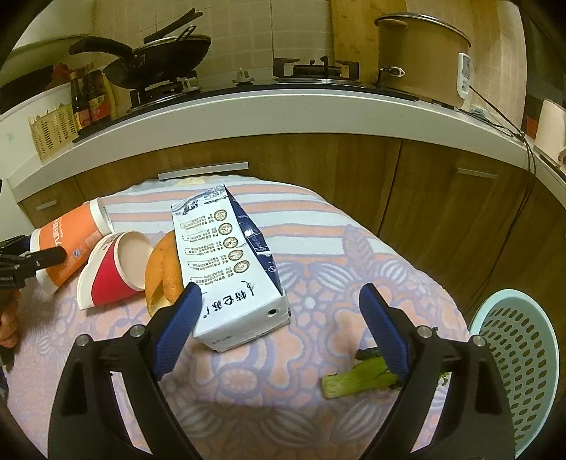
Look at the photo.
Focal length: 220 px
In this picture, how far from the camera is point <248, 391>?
10 cm
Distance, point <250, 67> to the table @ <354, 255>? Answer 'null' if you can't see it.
78 cm
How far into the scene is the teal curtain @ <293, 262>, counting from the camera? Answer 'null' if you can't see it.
null
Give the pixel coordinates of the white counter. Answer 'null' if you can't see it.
<283, 112>
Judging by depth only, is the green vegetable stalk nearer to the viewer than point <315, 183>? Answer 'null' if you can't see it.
yes
